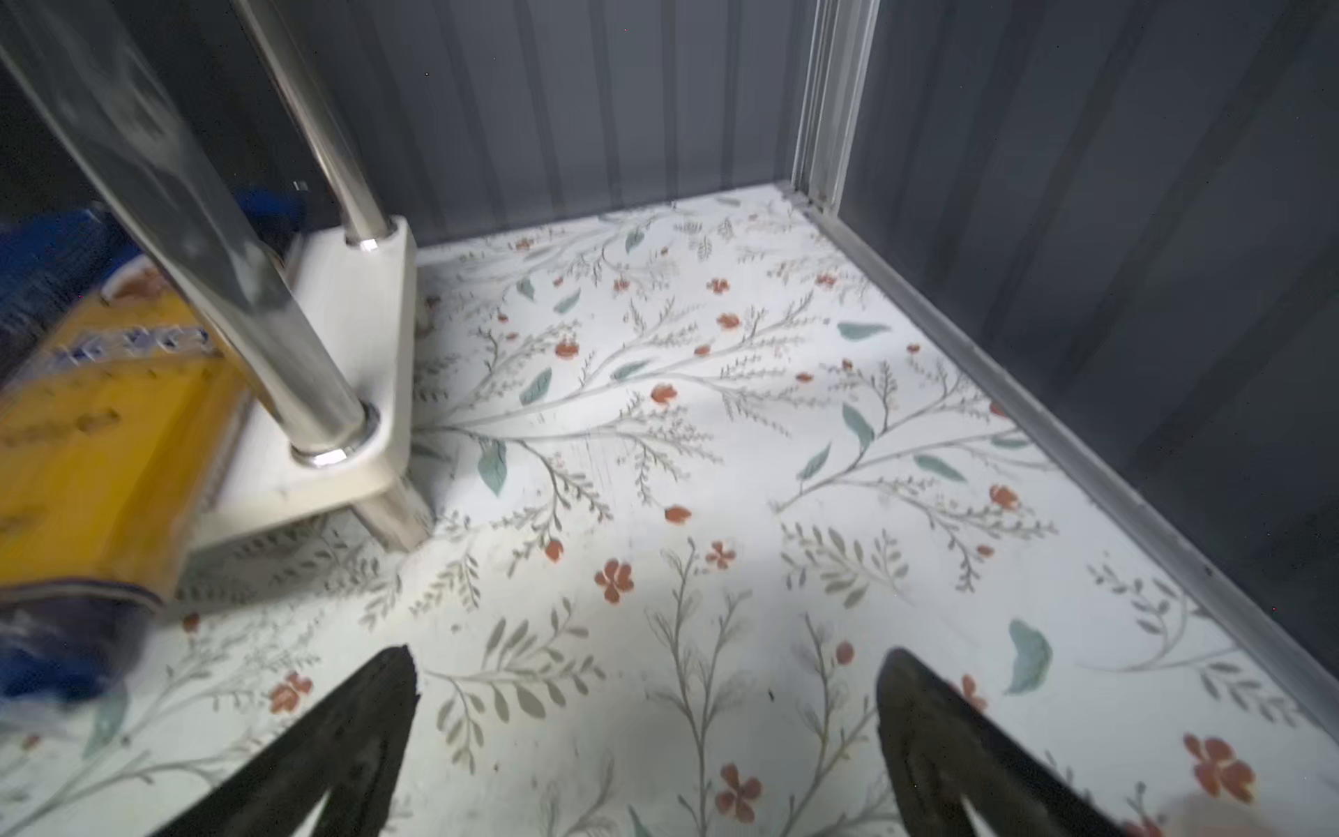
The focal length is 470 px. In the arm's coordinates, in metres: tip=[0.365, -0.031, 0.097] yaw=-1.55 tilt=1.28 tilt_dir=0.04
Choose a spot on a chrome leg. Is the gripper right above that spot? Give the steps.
Chrome leg: pixel (225, 276)
Where the gripper would land: (657, 774)
Gap right in the image ≈ -0.106 m
Gap up in the image ≈ 0.079 m
Image right, in the arm's axes = (cos(yaw), sin(yaw)) = (cos(-1.55), sin(-1.55)) = (0.021, -1.000)
Image up, in the arm's axes = (-sin(yaw), cos(yaw)) = (1.000, 0.021)
Move = gap right · image right + gap up · image up = -0.106 · (0.021, -1.000) + 0.079 · (1.000, 0.021) = (0.077, 0.108) m
New position = tip + move = (0.365, -0.031) + (0.077, 0.108) = (0.442, 0.077) m
Length of the move = √(0.077² + 0.108²) = 0.133 m
Lined up (within 0.02 m)? 0.133 ≥ 0.02, so no
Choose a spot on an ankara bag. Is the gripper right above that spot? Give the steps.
Ankara bag: pixel (109, 434)
Where the gripper would land: (657, 774)
Gap right in the image ≈ -0.168 m
Gap up in the image ≈ 0.070 m
Image right, in the arm's axes = (cos(yaw), sin(yaw)) = (cos(-1.55), sin(-1.55)) = (0.021, -1.000)
Image up, in the arm's axes = (-sin(yaw), cos(yaw)) = (1.000, 0.021)
Move = gap right · image right + gap up · image up = -0.168 · (0.021, -1.000) + 0.070 · (1.000, 0.021) = (0.066, 0.169) m
New position = tip + move = (0.365, -0.031) + (0.066, 0.169) = (0.431, 0.138) m
Length of the move = √(0.066² + 0.169²) = 0.181 m
Lined up (within 0.02 m)? 0.181 ≥ 0.02, so no
